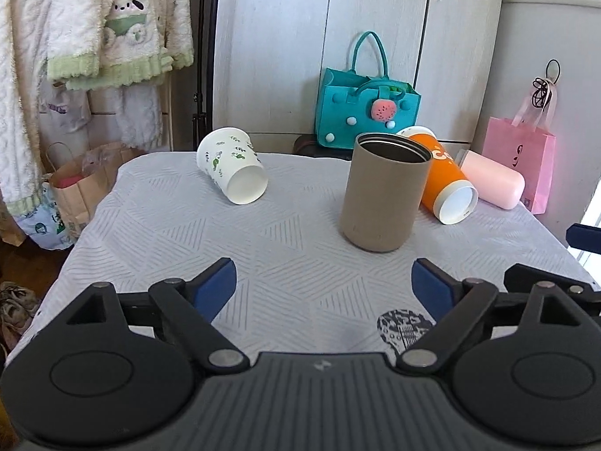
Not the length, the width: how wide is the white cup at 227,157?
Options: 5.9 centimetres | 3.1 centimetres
5.9 centimetres
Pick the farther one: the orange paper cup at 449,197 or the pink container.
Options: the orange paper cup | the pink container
the pink container
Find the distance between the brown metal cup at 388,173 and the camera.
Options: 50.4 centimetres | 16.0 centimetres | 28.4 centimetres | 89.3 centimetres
28.4 centimetres
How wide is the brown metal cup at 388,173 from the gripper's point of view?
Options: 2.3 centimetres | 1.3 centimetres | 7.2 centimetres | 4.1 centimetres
7.2 centimetres
